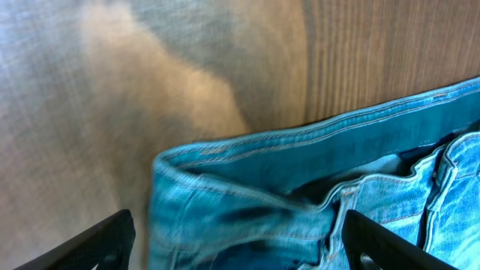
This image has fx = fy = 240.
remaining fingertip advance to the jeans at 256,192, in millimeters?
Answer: 31 millimeters.
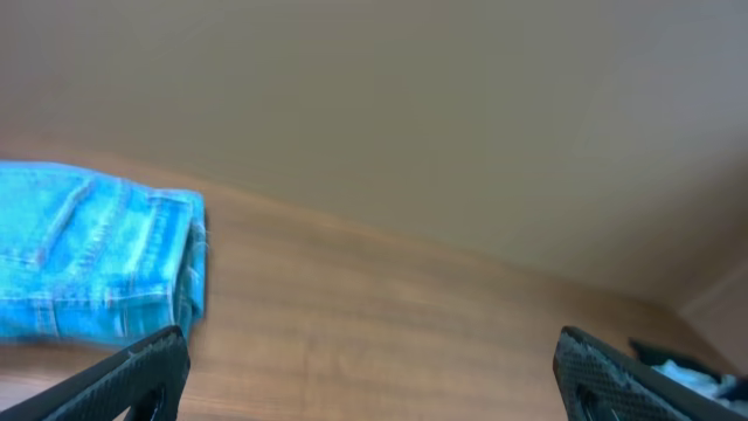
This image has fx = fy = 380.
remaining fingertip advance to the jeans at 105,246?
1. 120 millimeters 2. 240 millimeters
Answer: 2.
